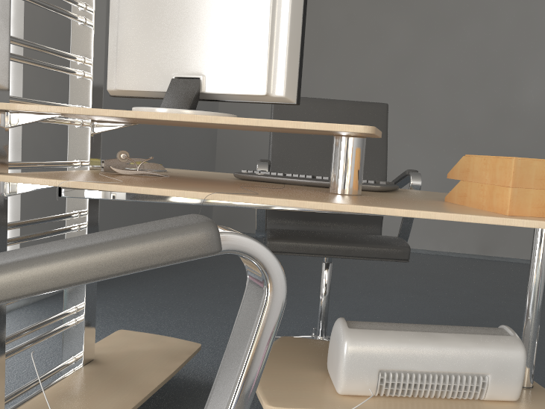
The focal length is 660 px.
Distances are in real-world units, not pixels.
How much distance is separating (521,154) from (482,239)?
78 cm

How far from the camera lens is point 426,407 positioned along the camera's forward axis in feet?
4.79

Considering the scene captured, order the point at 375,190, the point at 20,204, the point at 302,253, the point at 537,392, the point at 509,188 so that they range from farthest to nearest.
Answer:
the point at 20,204 > the point at 302,253 > the point at 375,190 > the point at 537,392 > the point at 509,188

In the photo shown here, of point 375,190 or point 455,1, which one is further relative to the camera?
point 455,1

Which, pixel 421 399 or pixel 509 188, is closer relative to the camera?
pixel 509 188

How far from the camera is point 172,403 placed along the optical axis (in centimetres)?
210

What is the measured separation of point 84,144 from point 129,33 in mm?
444

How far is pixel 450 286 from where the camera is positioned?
14.3ft

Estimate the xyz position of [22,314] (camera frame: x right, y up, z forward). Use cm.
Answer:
(-114, -50, 301)

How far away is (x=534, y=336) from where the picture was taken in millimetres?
1615

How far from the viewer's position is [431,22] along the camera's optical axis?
565 cm

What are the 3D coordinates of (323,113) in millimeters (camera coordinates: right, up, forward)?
(208, 374, 2731)

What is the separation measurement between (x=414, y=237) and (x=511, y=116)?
1.30 m

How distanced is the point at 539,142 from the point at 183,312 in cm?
368

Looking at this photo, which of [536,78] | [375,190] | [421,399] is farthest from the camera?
[536,78]

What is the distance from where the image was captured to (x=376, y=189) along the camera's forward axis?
179cm

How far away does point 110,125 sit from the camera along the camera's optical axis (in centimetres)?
192

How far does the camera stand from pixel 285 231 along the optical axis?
7.48 feet

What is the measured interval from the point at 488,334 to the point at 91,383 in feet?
3.57

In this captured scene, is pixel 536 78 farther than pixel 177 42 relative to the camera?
Yes

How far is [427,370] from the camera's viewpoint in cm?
148

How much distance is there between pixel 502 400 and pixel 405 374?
241 millimetres

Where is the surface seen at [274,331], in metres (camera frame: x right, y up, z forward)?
(0.00, -0.08, 0.44)
